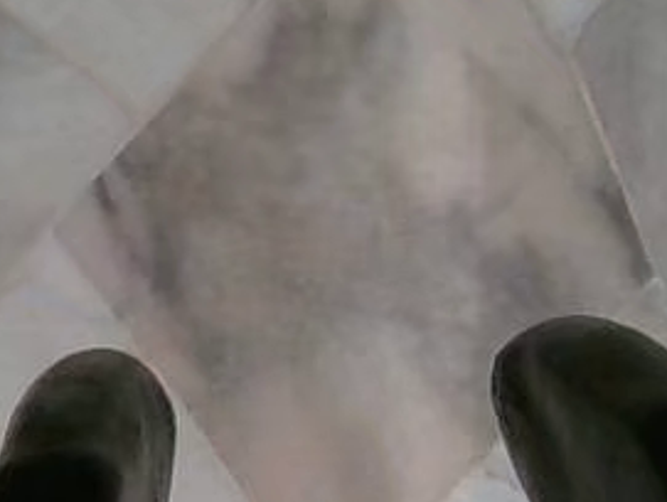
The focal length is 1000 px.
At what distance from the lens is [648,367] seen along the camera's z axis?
88 mm

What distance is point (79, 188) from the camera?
2.175ft

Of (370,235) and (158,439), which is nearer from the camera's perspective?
(158,439)

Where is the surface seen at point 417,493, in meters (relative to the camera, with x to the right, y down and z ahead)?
(0.051, 0.153, 0.624)

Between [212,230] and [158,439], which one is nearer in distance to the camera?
[158,439]

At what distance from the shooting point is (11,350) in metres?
0.642

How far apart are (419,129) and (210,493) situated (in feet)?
0.900

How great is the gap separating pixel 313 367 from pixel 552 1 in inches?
11.38

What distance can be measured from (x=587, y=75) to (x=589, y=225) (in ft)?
0.327

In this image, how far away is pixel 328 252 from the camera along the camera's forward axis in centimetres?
65.4

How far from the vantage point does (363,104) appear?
0.672m

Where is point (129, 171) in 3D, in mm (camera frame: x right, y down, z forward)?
(-140, -53, 665)

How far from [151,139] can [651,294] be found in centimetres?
33.8

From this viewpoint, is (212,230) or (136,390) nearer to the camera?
(136,390)

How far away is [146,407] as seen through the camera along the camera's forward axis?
0.313 ft

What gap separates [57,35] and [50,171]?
0.097m

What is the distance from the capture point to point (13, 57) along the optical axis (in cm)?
68.0

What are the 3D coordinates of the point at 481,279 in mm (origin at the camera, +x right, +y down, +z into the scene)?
(92, 19, 650)

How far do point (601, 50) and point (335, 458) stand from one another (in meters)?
0.317

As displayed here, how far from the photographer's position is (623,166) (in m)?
0.664

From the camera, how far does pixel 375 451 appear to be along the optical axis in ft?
2.065
